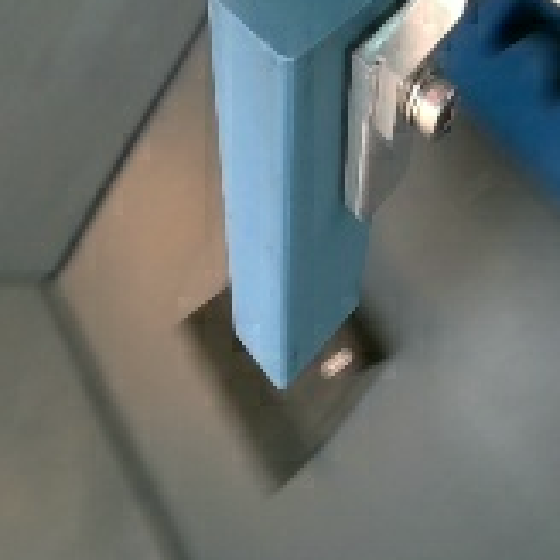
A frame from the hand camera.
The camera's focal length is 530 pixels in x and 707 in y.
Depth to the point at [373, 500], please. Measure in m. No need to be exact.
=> about 0.38m
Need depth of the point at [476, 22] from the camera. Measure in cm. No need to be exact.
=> about 30cm
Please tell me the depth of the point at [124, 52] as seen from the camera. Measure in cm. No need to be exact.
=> about 45cm
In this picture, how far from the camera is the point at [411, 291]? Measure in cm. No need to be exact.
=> about 37cm
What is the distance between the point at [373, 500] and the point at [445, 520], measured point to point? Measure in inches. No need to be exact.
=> about 2in
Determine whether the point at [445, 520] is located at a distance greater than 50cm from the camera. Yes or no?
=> no
